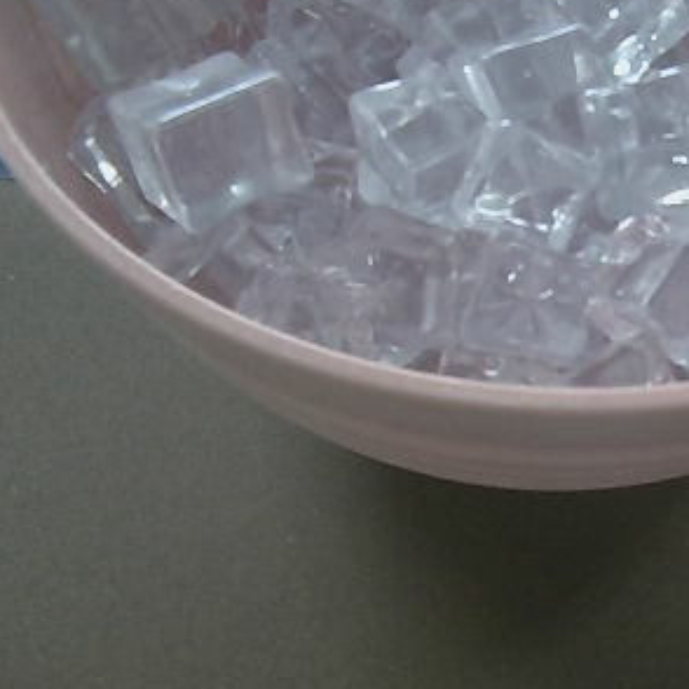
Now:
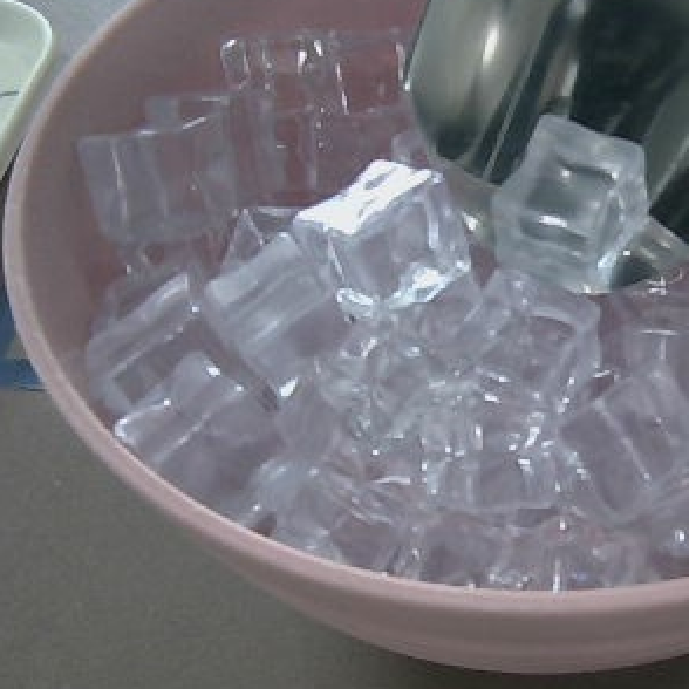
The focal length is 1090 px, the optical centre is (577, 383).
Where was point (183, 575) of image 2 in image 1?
[143, 383]
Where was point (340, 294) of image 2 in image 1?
moved
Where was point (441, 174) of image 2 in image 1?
moved
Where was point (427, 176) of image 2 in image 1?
moved
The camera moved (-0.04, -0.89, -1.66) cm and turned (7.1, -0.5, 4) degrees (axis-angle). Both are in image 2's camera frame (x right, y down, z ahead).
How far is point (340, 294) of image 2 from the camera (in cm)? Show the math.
Same point in image 1: it moved, so can't triangulate
Depth by eye: about 21.1 cm
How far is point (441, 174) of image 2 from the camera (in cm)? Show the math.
Same point in image 1: it moved, so can't triangulate
Depth by eye: about 21.8 cm
